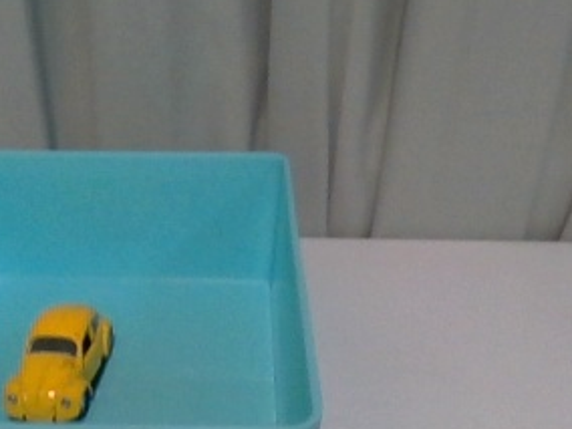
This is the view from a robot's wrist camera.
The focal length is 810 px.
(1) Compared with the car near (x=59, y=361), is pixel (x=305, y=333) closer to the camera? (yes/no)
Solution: Yes
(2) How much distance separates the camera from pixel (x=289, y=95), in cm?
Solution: 61.9 centimetres
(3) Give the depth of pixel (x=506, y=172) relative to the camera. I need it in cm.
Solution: 66.3 centimetres
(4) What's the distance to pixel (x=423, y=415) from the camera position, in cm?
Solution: 51.3 centimetres
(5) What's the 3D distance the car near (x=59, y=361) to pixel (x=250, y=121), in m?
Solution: 0.267 metres
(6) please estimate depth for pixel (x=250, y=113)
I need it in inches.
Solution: 25.0 inches
